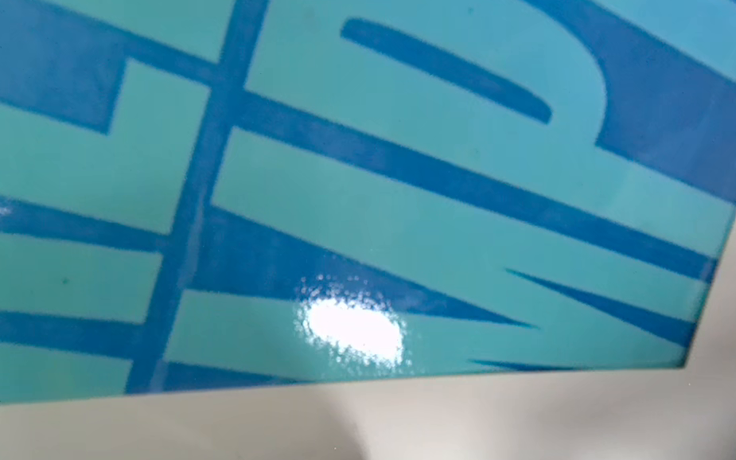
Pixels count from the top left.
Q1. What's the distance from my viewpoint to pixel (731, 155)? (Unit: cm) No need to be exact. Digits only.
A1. 10

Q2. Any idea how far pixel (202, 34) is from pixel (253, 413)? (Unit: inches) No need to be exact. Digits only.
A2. 2

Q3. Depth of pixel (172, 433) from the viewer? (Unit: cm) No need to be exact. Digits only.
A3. 8

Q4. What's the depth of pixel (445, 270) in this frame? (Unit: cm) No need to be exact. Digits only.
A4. 9

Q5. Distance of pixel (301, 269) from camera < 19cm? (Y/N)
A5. Y

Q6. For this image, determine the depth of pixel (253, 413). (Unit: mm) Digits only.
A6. 86

